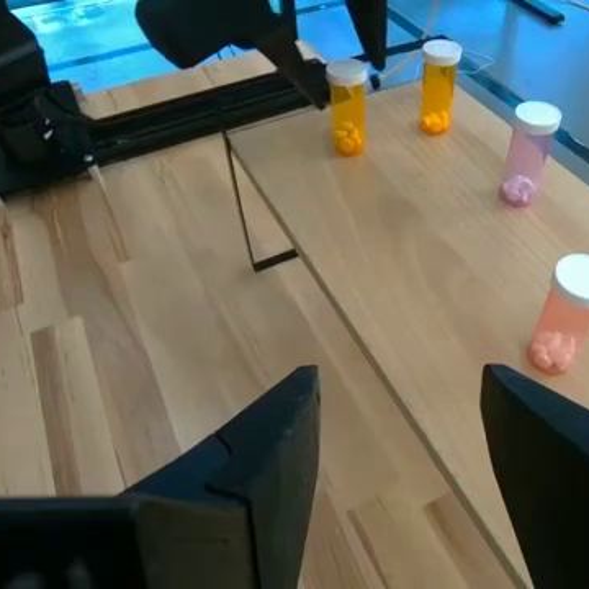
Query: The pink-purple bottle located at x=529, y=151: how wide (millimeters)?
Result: Approx. 24 millimeters.
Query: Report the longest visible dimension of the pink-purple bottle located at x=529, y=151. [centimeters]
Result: Approx. 6.5 centimeters.
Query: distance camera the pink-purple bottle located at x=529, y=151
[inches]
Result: Approx. 12.5 inches.
